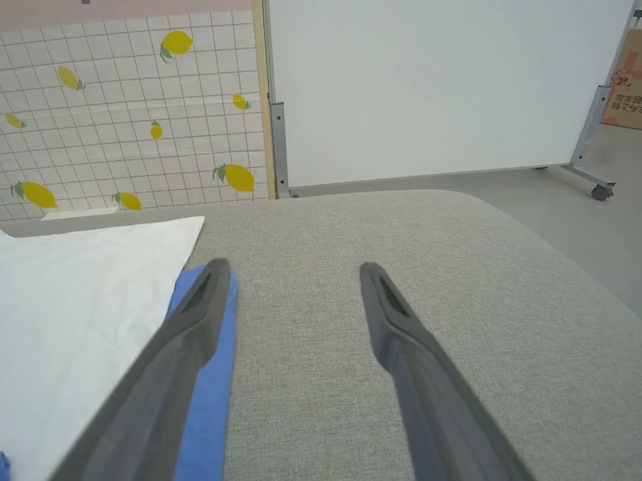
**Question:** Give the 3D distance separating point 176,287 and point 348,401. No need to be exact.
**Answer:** 0.18 meters

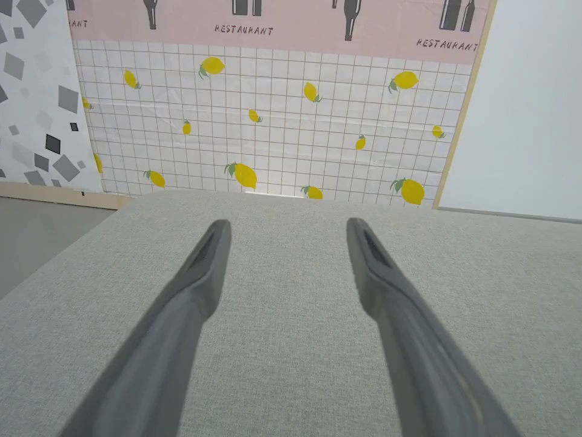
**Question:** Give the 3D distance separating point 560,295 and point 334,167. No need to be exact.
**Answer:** 0.76 meters

